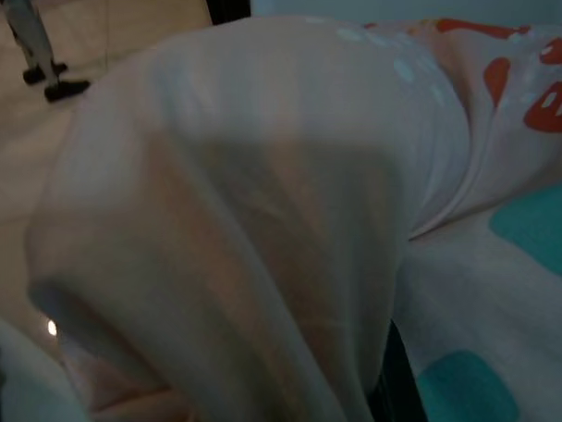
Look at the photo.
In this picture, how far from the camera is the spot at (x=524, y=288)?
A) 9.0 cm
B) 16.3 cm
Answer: A
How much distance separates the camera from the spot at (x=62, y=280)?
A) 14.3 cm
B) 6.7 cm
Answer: B
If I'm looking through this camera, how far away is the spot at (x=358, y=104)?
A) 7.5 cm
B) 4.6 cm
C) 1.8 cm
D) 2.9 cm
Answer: A
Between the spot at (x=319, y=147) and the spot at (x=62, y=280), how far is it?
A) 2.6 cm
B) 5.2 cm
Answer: B
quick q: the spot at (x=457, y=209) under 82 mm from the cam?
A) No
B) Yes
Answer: A
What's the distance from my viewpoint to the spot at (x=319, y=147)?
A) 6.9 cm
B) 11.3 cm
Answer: A
